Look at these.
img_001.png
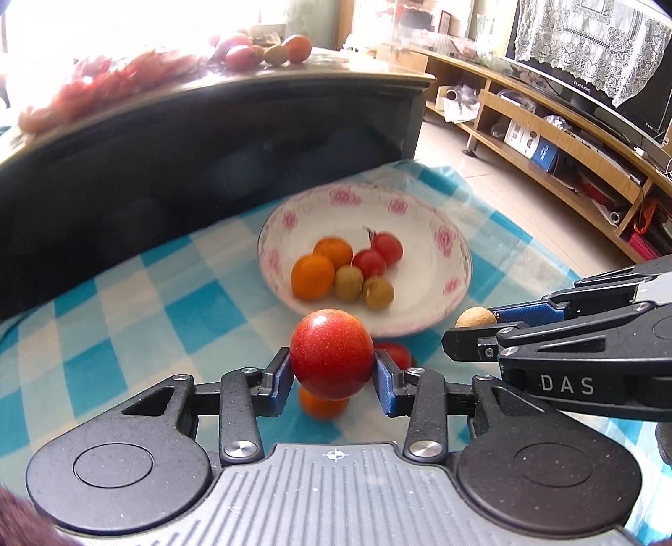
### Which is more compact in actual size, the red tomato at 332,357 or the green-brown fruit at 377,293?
The green-brown fruit

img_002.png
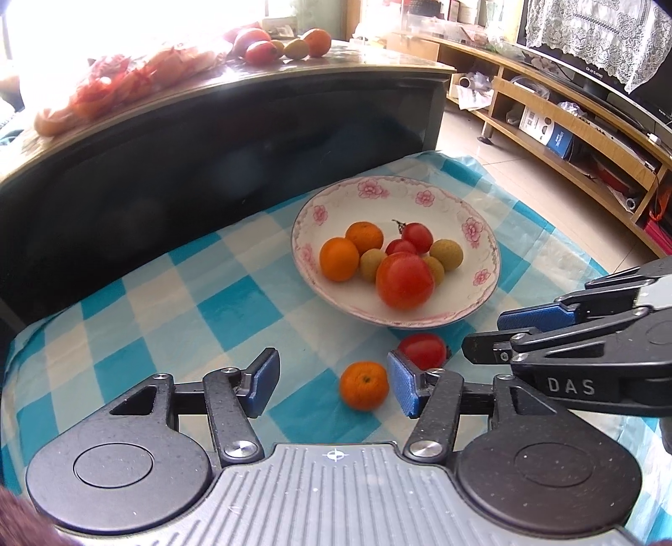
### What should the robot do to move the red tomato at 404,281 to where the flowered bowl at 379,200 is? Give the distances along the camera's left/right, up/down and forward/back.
Left by 0.4 cm, up by 8.6 cm and forward by 9.9 cm

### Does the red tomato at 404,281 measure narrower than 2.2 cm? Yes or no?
No

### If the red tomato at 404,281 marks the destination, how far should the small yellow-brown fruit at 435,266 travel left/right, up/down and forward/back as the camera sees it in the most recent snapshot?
Left by 3.1 cm, down by 1.2 cm and back by 2.5 cm

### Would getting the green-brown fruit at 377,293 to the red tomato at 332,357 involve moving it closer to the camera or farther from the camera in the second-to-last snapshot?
Closer

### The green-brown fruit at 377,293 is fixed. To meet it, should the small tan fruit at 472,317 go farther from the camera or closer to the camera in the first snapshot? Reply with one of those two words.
Farther

